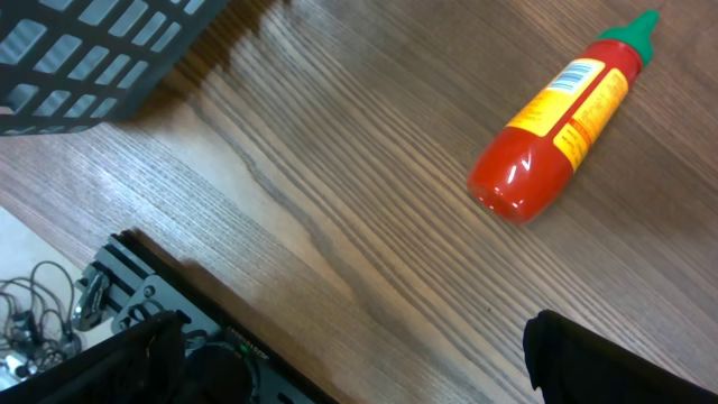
* **left/right shift for the bottle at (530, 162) (centimetres; count right as positive):** 11.8
* **the bottle forward distance from tips along the gripper's pointing direction (centimetres):** 16.7
